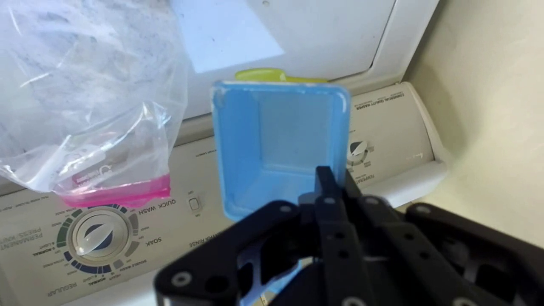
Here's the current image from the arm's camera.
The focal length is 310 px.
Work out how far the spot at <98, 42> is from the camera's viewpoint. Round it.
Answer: approximately 29cm
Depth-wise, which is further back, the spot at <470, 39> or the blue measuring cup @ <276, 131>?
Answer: the spot at <470, 39>
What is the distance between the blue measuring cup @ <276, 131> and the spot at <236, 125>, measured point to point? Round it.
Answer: approximately 3cm
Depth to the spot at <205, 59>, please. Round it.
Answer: approximately 37cm
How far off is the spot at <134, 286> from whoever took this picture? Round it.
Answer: approximately 39cm
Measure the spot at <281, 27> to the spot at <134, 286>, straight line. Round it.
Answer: approximately 37cm
